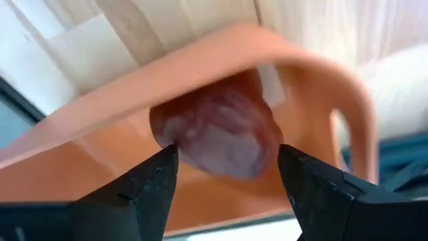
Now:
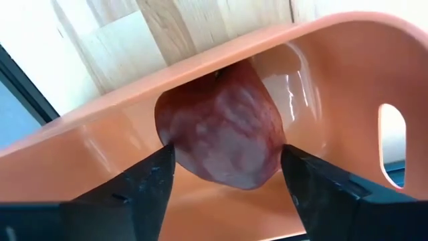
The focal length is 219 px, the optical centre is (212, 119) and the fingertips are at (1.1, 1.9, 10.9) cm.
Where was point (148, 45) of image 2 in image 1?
[117, 46]
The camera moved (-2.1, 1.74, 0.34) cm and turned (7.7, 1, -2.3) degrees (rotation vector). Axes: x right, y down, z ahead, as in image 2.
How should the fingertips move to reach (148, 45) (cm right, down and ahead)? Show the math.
Same point in image 1: (117, 46)
Lens distortion: small
With the camera's turn undone = (117, 46) rotated by (-7.7, -1, 2.3) degrees = (118, 73)
Disparity in x = 118 - 148 = -30 px
Pixels from centre = 118 - 212 = -94 px
Depth = (focal length * move right - pixels from centre * move ahead) / disparity = (219 * (-2.1) - (-94) * 0.34) / (-30) = (-459.9 - (-31.96)) / (-30) = -427.94 / (-30) = 14.3 cm
Right of the camera = (x - centre x) * depth / focal length = (148 - 212) * 14.3 / 219 = -4.2 cm
Down from the camera = (y - centre y) * depth / focal length = (45 - 119) * 14.3 / 219 = -4.8 cm
Offset = (right, down, depth) - fingertips = (-4.2, -4.8, 14.3) - (1.1, 1.9, 10.9) = (-5.3, -6.7, 3.4) cm
Between the fingers? no
